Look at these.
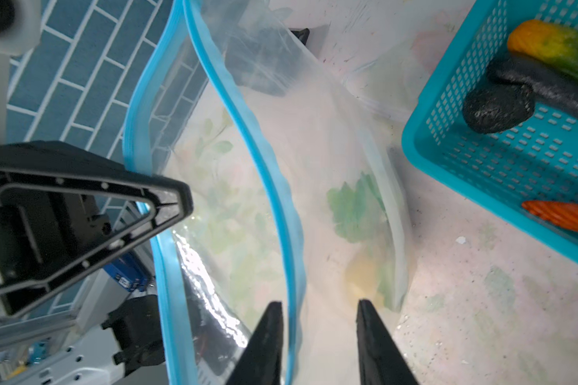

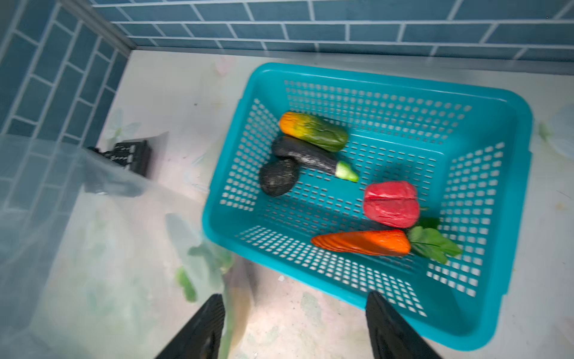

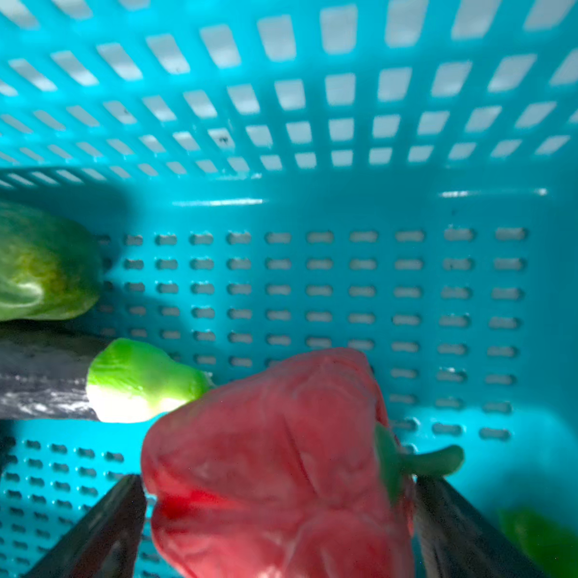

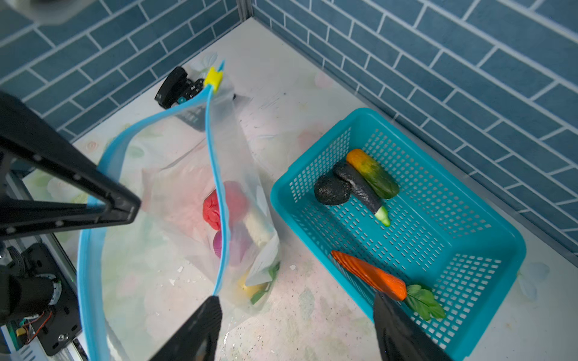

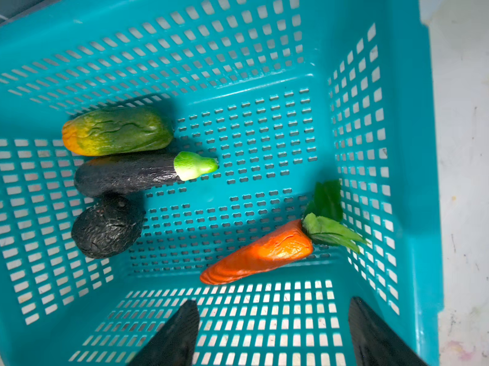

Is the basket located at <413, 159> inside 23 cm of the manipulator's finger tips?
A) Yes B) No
A
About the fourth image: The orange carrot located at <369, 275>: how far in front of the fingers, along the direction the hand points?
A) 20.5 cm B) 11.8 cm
A
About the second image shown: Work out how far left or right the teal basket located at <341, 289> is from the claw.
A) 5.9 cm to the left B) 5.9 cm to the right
B
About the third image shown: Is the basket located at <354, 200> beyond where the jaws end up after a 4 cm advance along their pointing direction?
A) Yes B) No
A
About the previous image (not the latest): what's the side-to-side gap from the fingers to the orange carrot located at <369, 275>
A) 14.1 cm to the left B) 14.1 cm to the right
B
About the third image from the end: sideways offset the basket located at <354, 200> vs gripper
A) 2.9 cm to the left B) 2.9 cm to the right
B
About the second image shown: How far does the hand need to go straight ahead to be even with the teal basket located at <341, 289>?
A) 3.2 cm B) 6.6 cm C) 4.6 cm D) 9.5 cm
D
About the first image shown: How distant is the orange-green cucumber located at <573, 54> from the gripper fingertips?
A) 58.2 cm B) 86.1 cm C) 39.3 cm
C
